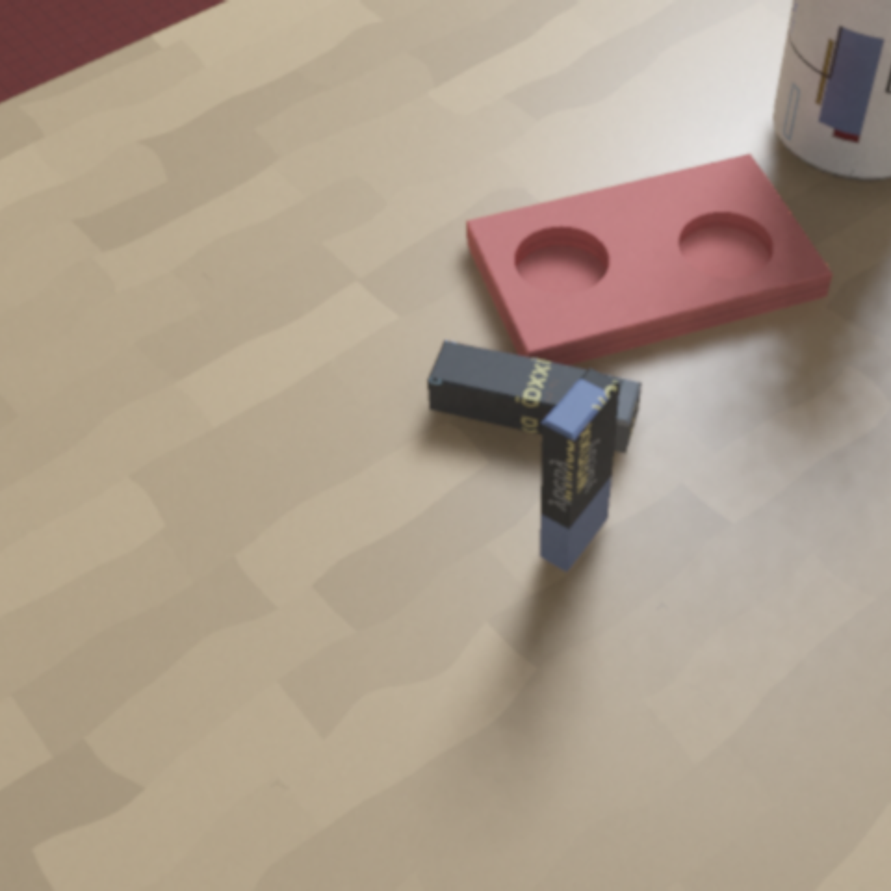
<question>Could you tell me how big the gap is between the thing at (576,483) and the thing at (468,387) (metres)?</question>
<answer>0.019</answer>
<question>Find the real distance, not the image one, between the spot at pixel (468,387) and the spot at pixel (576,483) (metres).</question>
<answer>0.057</answer>
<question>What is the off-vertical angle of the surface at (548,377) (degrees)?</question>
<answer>90</answer>
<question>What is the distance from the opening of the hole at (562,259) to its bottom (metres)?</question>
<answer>0.008</answer>
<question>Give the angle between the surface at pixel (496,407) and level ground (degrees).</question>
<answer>90</answer>
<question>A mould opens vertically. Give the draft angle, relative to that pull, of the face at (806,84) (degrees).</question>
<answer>0</answer>
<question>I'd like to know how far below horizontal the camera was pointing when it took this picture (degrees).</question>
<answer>52</answer>
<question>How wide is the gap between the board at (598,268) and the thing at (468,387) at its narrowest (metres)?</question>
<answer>0.004</answer>
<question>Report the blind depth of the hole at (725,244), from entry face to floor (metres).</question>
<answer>0.006</answer>
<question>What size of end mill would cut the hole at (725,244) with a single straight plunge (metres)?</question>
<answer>0.027</answer>
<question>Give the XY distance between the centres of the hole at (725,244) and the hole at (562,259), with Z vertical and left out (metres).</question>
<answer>0.047</answer>
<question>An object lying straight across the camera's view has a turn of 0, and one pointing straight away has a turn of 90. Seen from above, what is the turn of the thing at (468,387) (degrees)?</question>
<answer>18</answer>
